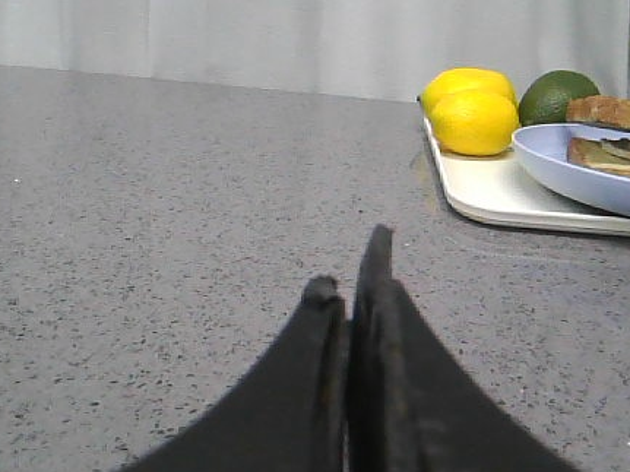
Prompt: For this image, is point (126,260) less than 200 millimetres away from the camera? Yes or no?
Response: No

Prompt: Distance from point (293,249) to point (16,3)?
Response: 536 millimetres

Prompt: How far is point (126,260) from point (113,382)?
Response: 106 millimetres

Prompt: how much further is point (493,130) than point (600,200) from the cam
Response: 133 millimetres

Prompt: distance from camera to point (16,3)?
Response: 766 millimetres

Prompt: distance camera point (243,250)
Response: 399 millimetres

